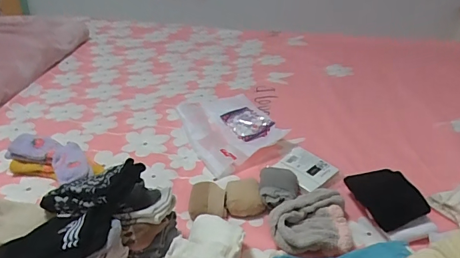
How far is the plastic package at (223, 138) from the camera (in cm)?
87.9
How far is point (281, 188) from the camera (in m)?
0.676
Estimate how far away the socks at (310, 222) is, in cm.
63.5
